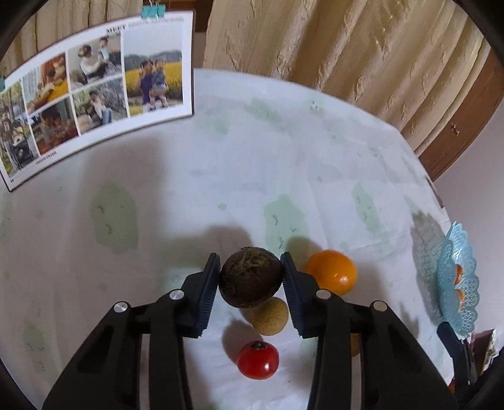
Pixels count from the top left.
[request] What would you say the width of the dark brown rough fruit at 251,273 is? I need it in cm. Round it. Leave out the unit.
[reply] 4
[request] What depth would a depth sensor at the camera report for the red tomato at 258,360? I need it in cm. Round it. Leave out the unit.
[reply] 9
[request] I need the actual distance from the red tomato at 258,360 to the dark brown rough fruit at 251,273, not the on-screen one. I need it in cm. Round it. Leave out the unit.
[reply] 6
